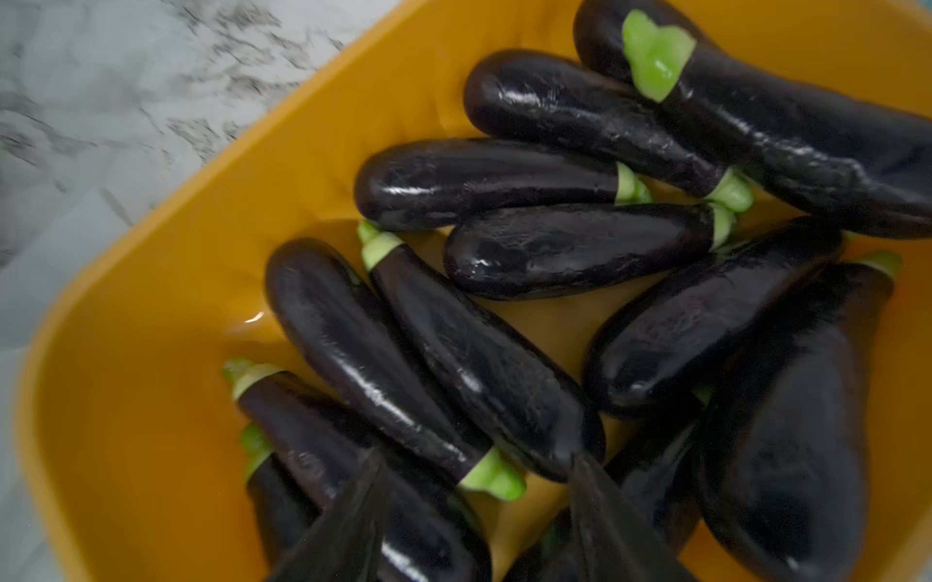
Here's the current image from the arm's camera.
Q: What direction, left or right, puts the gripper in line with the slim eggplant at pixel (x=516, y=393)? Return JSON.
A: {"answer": "right"}
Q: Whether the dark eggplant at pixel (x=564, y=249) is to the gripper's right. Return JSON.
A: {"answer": true}
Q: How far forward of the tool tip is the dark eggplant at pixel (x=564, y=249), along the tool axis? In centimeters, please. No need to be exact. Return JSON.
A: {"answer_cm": 8}
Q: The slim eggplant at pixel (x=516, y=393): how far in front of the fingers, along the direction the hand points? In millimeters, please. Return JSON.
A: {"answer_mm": 37}
